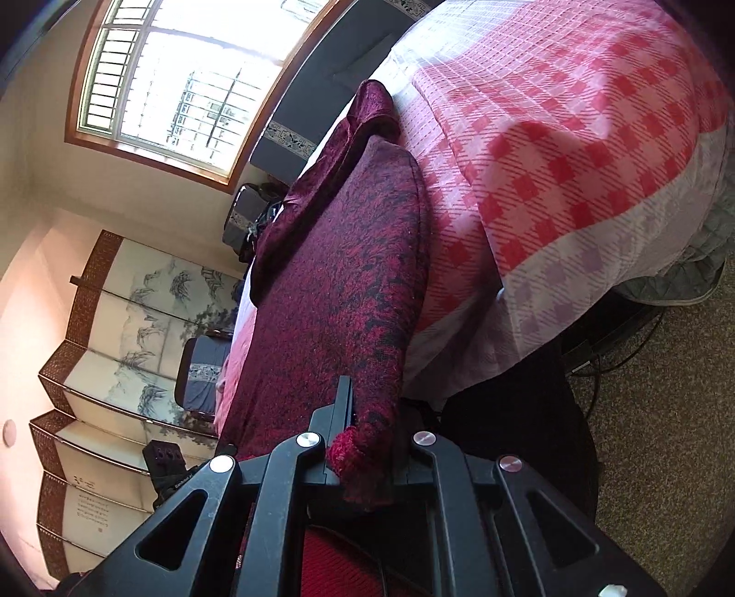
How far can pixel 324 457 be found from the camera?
8.3cm

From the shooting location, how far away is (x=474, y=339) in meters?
0.17

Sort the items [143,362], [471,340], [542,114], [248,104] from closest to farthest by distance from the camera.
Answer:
[542,114]
[471,340]
[248,104]
[143,362]

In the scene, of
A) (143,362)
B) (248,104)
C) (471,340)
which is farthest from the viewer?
(143,362)

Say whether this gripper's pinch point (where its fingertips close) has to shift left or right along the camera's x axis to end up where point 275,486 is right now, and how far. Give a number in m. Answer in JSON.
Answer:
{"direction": "left", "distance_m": 0.025}

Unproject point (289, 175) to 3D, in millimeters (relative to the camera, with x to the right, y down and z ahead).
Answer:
(-421, -747, 1398)

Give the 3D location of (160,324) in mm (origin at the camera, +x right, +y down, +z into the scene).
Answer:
(-1462, 100, 1633)

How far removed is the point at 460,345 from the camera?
18.9cm

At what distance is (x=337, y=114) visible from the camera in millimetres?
1107

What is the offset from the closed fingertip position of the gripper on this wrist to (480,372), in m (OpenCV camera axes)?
(0.080, 0.007, 0.056)

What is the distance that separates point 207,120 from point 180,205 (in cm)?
62.1

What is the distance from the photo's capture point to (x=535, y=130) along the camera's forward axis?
95mm

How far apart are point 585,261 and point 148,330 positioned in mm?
2215

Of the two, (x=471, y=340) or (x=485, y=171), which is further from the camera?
(x=471, y=340)

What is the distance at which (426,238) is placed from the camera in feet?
0.48

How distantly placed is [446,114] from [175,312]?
2.12 metres

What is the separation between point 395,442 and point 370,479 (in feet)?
0.05

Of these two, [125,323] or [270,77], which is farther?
[125,323]

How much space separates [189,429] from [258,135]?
1800 mm

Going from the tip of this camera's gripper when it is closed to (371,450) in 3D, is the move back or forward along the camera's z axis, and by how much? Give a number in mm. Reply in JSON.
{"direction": "back", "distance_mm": 47}

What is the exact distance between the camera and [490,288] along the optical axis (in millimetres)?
148

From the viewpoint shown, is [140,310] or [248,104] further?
[140,310]

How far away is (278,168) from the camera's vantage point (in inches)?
53.88

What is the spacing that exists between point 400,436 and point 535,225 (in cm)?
10.9

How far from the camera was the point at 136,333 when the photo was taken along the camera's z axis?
1517 mm

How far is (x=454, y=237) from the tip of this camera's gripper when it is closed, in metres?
0.09

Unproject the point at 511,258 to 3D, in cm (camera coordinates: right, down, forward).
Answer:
(6.7, -2.4, 11.6)
